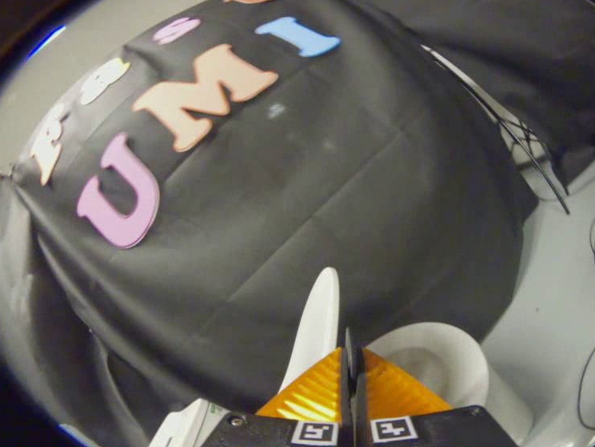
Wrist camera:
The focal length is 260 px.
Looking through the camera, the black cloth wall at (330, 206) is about 57.5cm away.
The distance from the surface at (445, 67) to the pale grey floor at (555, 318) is 93.9cm.
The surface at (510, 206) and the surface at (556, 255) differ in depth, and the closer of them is the surface at (556, 255).
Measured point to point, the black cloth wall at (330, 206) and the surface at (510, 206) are 55.4cm apart.
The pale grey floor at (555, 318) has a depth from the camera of 29.8cm.
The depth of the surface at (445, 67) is 62.4cm.
